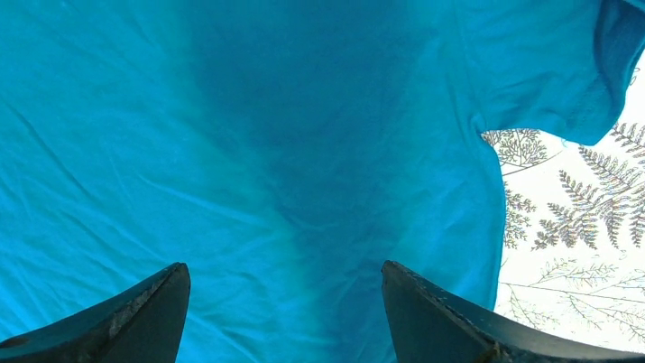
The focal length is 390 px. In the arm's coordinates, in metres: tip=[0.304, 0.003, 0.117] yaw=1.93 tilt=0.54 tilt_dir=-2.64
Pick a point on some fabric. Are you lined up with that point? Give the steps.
Fabric: at (223, 135)
Going straight down, the gripper lands at: (302, 190)
Offset right in the image ≈ -0.051 m
Offset up in the image ≈ 0.036 m
Image right, in the arm's axes = (cos(yaw), sin(yaw)) = (cos(1.93), sin(1.93)) = (-0.352, 0.936)
Image up, in the arm's axes = (-sin(yaw), cos(yaw)) = (-0.936, -0.352)
Move = offset right × image right + offset up × image up = -0.051 × (-0.352, 0.936) + 0.036 × (-0.936, -0.352) = (-0.016, -0.060) m
Target = tip + move = (0.304, 0.003) + (-0.016, -0.060) = (0.288, -0.057) m
Distance to move = √((-0.016)² + (-0.060)²) = 0.062 m
Lined up (within 0.02 m)? 0.062 ≥ 0.02, so no
